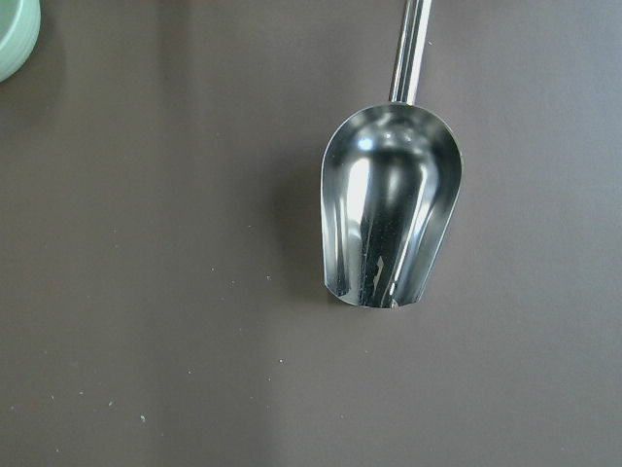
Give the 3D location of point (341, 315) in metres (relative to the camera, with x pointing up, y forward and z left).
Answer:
(-0.063, 0.340, -0.022)

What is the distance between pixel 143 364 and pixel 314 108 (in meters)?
0.237

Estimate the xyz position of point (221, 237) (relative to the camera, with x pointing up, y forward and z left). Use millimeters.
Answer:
(-5, 347, 70)

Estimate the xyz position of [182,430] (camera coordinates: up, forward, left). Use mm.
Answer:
(-149, 337, 97)

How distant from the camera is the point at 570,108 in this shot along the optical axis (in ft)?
1.133

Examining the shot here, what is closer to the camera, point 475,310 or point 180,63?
point 475,310

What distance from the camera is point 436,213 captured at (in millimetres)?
314

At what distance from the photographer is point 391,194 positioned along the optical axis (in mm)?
324

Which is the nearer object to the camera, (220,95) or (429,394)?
(429,394)

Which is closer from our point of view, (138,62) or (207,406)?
(207,406)

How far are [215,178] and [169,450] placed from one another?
0.208 meters

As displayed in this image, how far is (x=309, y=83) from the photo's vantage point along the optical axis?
0.354 m

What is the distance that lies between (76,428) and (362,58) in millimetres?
360

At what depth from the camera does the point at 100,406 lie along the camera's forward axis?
340mm

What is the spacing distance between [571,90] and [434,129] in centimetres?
13.2

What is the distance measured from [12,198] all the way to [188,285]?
0.157m

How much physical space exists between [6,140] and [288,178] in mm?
228

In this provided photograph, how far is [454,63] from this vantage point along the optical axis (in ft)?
1.152

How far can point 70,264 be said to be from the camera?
349 millimetres

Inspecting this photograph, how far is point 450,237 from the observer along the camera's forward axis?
0.341 m

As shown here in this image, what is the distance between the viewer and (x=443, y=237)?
0.315 m
